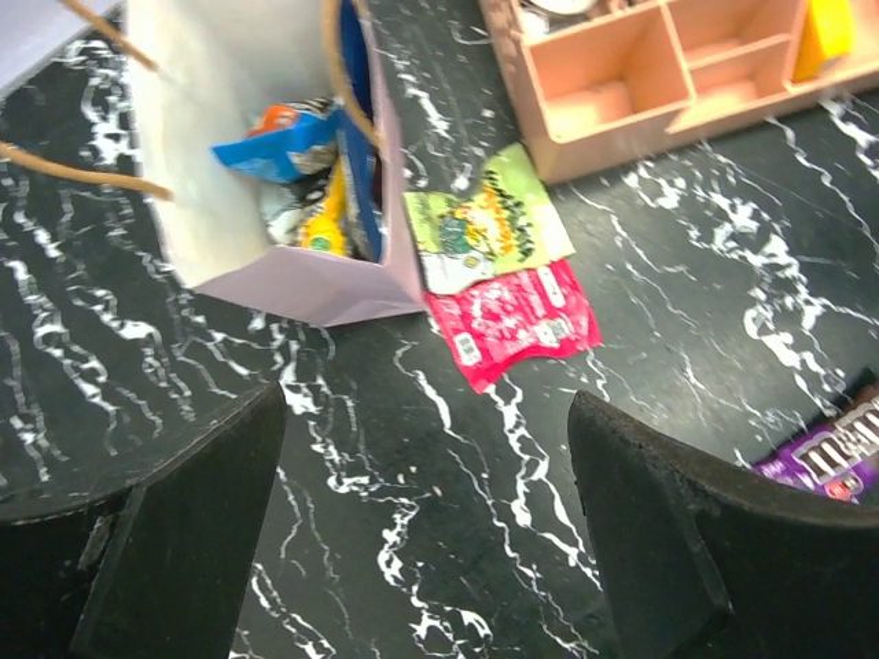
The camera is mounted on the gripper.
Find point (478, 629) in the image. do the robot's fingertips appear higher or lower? higher
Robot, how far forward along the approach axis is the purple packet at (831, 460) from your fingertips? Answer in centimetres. 8.3 cm
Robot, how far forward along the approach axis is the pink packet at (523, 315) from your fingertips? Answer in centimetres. 17.8 cm
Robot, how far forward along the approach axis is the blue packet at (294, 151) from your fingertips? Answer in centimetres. 17.2 cm
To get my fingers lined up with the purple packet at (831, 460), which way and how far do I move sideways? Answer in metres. right 0.268 m
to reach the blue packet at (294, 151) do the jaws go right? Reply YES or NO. NO
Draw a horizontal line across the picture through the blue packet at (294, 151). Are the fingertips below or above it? below
